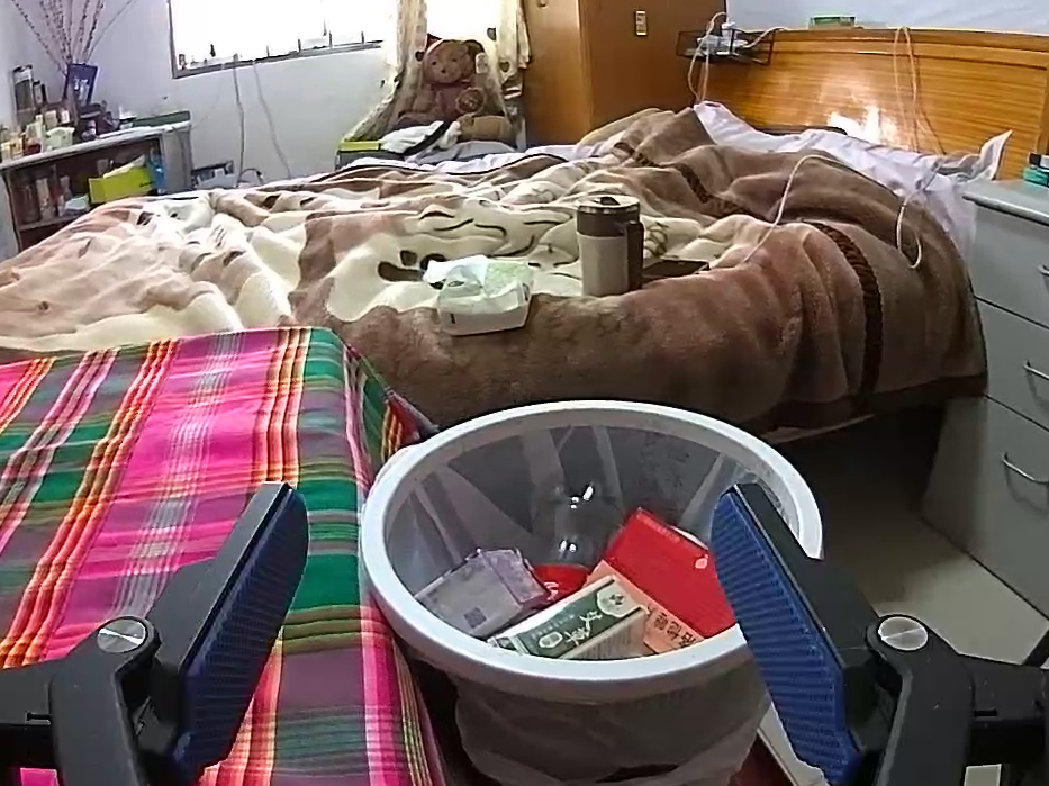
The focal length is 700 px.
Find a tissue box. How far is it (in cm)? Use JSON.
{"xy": [478, 298], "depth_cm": 78.2}
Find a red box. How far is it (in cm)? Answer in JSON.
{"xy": [674, 566], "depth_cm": 33.5}
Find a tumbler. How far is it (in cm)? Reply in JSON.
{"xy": [606, 246], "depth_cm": 86.3}
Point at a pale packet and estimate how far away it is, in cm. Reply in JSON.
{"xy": [478, 581], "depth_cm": 32.3}
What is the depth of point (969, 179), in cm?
93.3
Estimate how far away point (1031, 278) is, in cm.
73.2
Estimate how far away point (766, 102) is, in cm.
187.9
